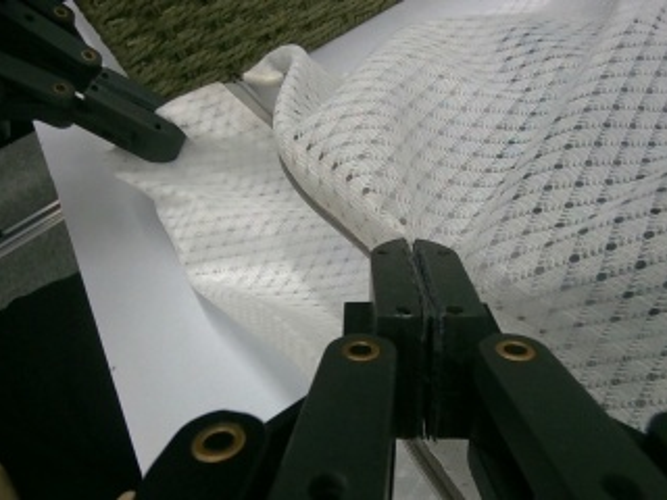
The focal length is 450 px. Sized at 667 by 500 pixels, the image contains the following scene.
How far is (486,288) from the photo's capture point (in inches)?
6.54

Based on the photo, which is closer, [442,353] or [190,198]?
[442,353]

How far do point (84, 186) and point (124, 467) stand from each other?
17.1 cm

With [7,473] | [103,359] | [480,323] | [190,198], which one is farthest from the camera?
[103,359]

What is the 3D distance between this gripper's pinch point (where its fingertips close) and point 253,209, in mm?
124

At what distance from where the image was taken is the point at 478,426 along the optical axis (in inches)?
2.79

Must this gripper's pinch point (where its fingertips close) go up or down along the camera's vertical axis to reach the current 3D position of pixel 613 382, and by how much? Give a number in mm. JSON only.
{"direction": "down", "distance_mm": 33}

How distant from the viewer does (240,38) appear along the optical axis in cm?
28.2

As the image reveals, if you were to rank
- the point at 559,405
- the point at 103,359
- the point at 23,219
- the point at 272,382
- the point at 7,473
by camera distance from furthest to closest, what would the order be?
the point at 23,219, the point at 103,359, the point at 7,473, the point at 272,382, the point at 559,405

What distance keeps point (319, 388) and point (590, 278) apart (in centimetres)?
12.4

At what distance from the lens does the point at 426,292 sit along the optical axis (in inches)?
3.50

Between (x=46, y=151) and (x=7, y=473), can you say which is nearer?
(x=7, y=473)

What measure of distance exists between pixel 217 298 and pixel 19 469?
0.180m

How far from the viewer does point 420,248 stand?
107 mm

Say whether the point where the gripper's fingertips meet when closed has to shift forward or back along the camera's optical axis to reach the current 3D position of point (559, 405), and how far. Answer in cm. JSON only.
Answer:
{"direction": "back", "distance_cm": 5.6}

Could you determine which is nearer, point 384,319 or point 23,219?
point 384,319

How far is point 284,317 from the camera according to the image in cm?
18.7

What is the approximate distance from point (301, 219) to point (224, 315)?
57mm

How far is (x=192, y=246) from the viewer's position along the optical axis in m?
0.215

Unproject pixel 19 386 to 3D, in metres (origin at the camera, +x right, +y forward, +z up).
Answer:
(-0.199, 0.304, -0.087)

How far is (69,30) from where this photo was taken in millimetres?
199

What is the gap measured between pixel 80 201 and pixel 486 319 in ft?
0.910

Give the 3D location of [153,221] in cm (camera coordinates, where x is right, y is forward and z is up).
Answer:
(-9.9, 26.0, 1.6)

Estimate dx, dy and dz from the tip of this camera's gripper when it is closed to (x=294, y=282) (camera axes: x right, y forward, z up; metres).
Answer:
(-0.034, 0.085, -0.007)

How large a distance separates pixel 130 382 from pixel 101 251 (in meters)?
0.085

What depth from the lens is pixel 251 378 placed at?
195 mm

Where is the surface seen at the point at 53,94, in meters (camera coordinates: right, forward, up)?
(-0.106, 0.180, 0.059)
